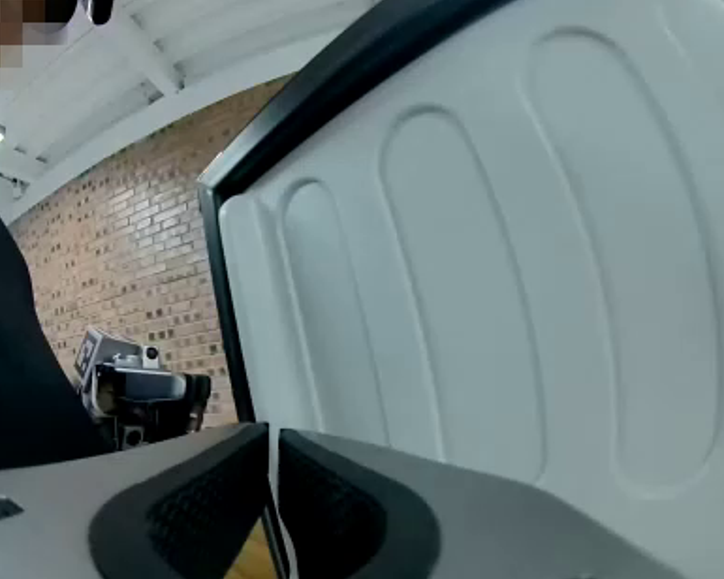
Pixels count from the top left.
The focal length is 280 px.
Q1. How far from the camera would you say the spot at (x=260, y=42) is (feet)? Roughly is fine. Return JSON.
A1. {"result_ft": 5}

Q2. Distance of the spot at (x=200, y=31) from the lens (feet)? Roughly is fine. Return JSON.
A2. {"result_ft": 4}

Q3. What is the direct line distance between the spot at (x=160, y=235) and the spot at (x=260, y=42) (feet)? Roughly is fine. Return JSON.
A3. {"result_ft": 5}

